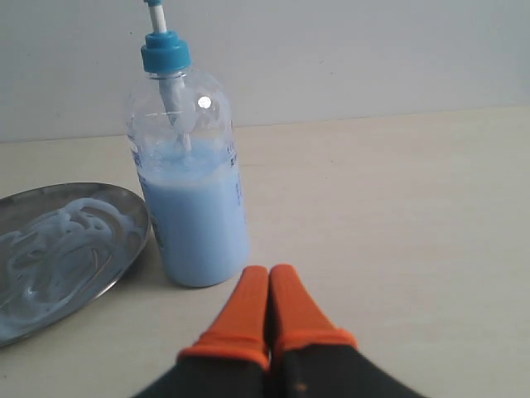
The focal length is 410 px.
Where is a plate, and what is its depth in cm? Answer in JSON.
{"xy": [124, 216], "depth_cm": 48.6}
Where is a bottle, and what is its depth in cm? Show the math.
Location: (199, 224)
Opposite edges: (131, 150), (233, 135)
Span in pixels = sqrt((233 - 131)**2 + (150 - 135)**2) = 103 px
Physical span ~ 8.3 cm
Depth = focal length * physical span / span in pixels = 410 * 8.3 / 103 = 33.0 cm
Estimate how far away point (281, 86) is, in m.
0.648
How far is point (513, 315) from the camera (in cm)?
32.7
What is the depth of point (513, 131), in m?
0.590
